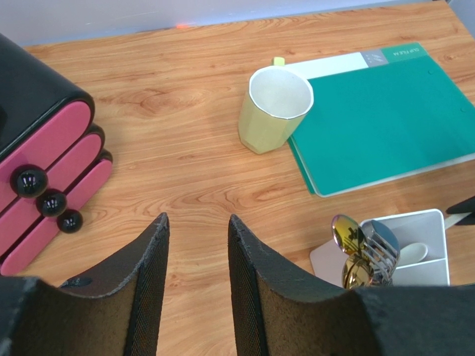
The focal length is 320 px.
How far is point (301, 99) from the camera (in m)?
0.42
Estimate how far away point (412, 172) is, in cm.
50.2
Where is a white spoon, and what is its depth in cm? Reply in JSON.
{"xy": [414, 251], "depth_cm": 35.9}
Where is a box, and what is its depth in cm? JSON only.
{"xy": [416, 226], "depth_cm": 35.1}
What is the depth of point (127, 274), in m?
0.08
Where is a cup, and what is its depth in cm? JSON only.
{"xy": [280, 94], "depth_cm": 45.3}
